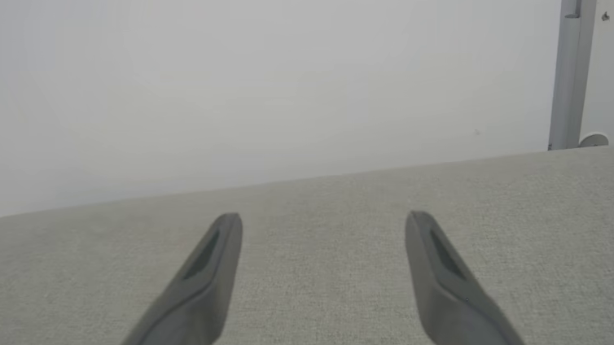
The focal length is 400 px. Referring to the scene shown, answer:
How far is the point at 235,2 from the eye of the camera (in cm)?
53.7

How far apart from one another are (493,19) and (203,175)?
19.40 inches

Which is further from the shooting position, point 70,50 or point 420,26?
point 70,50

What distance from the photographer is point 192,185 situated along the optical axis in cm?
69.3

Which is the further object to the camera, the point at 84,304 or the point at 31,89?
the point at 31,89

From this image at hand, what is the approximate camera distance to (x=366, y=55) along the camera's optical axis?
553 millimetres

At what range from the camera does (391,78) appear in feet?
1.85

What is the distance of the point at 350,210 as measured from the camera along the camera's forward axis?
39.4 centimetres

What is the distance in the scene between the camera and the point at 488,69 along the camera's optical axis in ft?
1.78

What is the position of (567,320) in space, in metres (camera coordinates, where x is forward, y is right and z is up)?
(0.249, 0.162, -0.092)

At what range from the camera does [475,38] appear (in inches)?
20.66

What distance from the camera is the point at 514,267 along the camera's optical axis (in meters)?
0.29

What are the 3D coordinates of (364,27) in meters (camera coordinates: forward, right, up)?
(0.534, 0.077, 0.195)

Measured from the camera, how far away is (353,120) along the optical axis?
603mm

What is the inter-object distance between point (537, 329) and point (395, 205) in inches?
6.46

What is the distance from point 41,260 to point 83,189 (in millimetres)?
319

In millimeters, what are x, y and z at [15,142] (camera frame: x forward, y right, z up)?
(693, -499, 51)

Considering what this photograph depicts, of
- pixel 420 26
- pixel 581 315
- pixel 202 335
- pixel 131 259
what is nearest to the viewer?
pixel 202 335

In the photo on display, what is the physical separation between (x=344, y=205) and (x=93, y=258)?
0.853 ft

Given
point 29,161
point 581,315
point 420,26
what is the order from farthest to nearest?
point 29,161 → point 420,26 → point 581,315

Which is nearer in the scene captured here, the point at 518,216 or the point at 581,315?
the point at 581,315

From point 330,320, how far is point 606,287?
0.18m

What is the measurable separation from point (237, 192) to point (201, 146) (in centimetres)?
20.3
